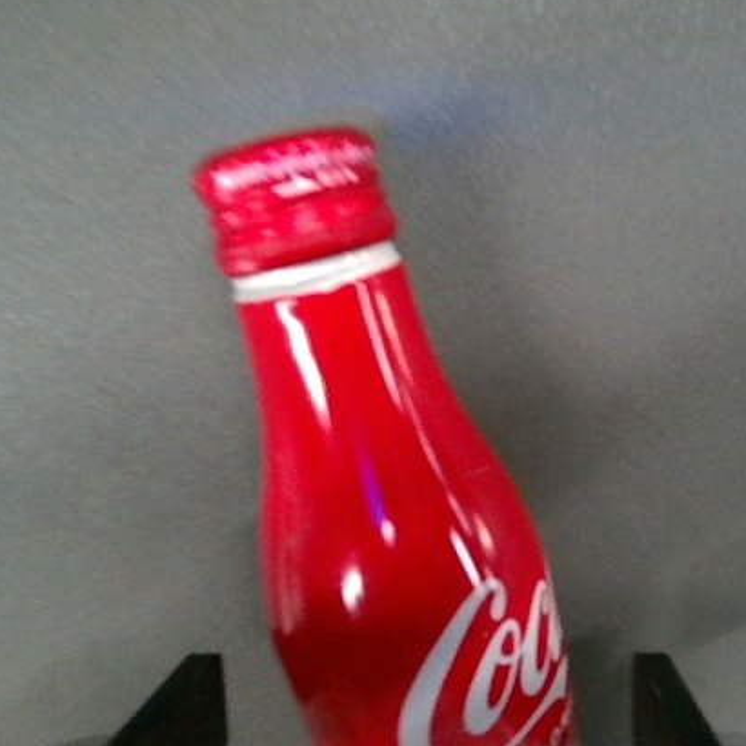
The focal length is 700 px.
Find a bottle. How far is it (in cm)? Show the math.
Location: (393, 535)
Opposite edges: (261, 528), (514, 484)
Apparent size = sqrt((514 - 261)^2 + (528 - 484)^2) = 257 px
Actual size ≈ 4.6 cm
Depth = focal length * actual size / apparent size = 700 * 4.6 / 257 = 12.5 cm
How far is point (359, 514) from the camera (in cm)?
11.5
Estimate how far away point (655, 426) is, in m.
0.147
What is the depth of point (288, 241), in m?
0.107
